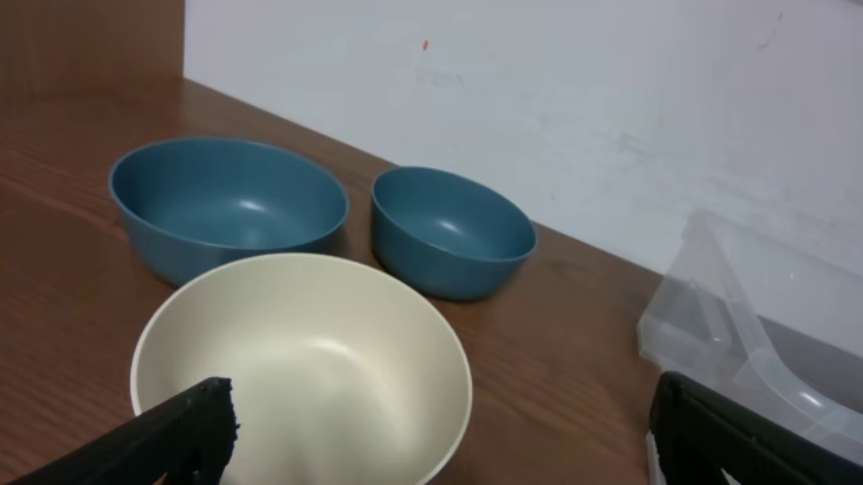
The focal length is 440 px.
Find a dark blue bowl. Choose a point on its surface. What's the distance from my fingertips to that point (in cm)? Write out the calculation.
Where the fingertips would meet: at (430, 398), depth ≈ 9.5 cm
Dark blue bowl: at (223, 200), depth ≈ 40.1 cm
Forward = object depth − fingertip depth = 40.1 − 9.5 = 30.6 cm
Right of the fingertips ≈ -19.4 cm
Down from the fingertips ≈ -7.4 cm
Straight-line distance = √(forward² + right² + down²) = √(30.6² + (-19.4)² + (-7.4)²) = 37.0 cm
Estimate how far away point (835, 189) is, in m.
0.500
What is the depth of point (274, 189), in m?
0.410
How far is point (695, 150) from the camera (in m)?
0.519
